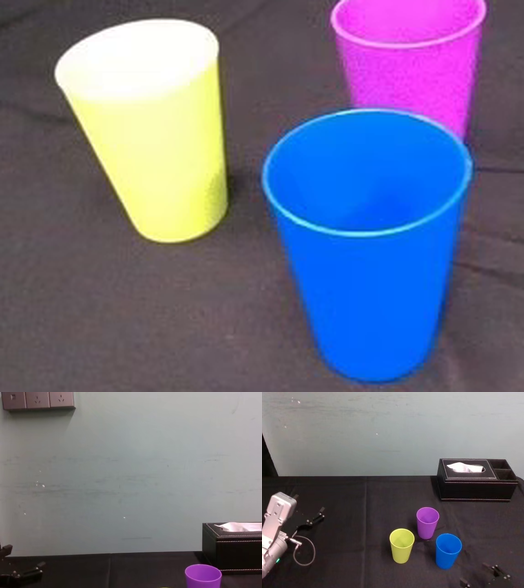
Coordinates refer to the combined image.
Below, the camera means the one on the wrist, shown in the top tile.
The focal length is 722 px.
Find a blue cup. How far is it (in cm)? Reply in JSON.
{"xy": [369, 241], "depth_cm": 19.8}
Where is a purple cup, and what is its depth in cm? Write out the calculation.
Position in the image: (408, 50)
Endpoints: (335, 40), (477, 62)
Size in the image = √((477 - 335)² + (62 - 40)²) = 144 px
Real size ≈ 5.9 cm
Distance from the camera = focal length · real size / size in the image = 722 · 5.9 / 144 = 29.6 cm
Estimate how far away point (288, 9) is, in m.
0.497
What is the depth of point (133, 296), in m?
0.301
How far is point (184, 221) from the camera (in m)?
0.314
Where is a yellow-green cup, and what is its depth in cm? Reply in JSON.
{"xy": [150, 152], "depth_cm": 28.1}
